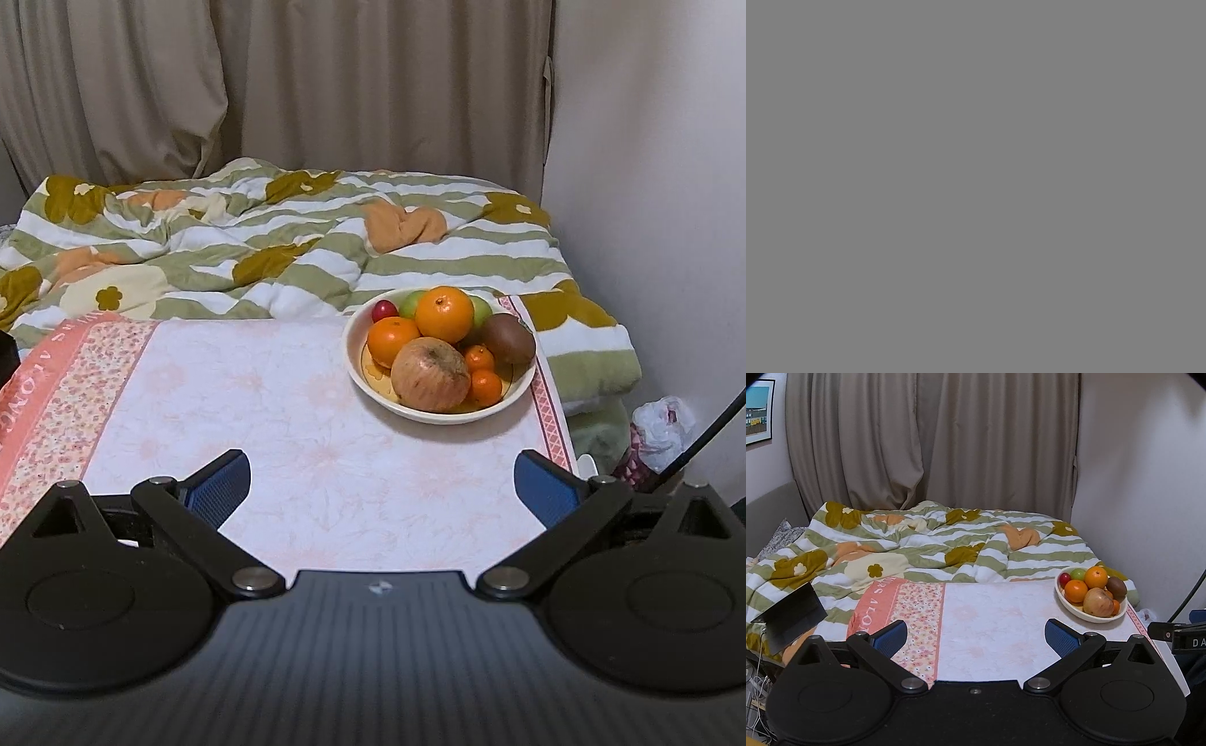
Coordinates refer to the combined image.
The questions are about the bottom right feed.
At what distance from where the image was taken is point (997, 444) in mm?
1283

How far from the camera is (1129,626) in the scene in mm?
408

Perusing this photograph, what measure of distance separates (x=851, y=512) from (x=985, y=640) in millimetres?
1073

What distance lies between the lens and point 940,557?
3.069 ft

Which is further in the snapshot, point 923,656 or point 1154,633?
point 923,656

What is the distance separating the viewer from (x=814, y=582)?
0.769 metres

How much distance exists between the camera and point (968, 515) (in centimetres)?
137.0

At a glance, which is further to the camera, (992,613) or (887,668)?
(992,613)

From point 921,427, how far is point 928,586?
4.038ft

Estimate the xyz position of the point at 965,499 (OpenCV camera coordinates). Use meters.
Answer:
(-0.083, -0.556, 1.554)

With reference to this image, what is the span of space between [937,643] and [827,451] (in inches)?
61.95

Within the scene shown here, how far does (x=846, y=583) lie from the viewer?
76.5 cm

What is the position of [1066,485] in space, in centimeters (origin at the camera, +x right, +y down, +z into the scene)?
(66.6, -65.0, 139.7)

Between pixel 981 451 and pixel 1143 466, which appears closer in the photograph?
pixel 1143 466

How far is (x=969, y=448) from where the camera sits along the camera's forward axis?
1307 mm

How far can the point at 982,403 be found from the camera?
1.111m

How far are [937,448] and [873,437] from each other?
0.451m
